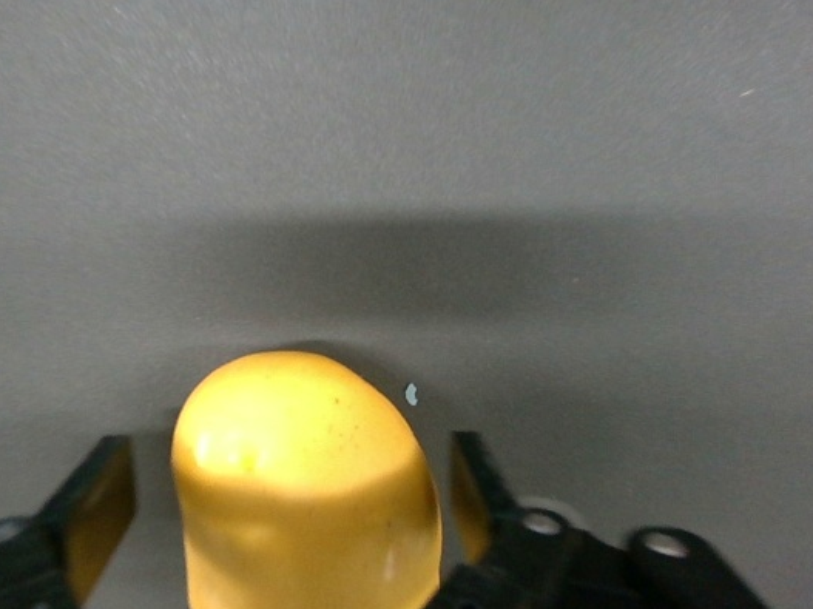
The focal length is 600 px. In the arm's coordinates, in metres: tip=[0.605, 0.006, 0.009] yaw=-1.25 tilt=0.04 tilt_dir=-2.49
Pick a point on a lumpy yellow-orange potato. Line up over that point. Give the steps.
Lumpy yellow-orange potato: at (304, 484)
Where the gripper would land: (294, 477)
Error right in the image ≈ 0.005 m
Error up in the image ≈ 0.017 m
Image right, in the arm's axes = (cos(yaw), sin(yaw)) = (cos(-1.25), sin(-1.25)) = (0.315, -0.949)
Image up, in the arm's axes = (-sin(yaw), cos(yaw)) = (0.949, 0.315)
Move = error right × image right + error up × image up = 0.005 × (0.315, -0.949) + 0.017 × (0.949, 0.315) = (0.018, 0.001) m
New position = tip + move = (0.605, 0.006) + (0.018, 0.001) = (0.623, 0.007) m
Length of the move = √(0.018² + 0.001²) = 0.018 m
Lined up before the move (within 0.02 m)? 0.018 < 0.02, so yes
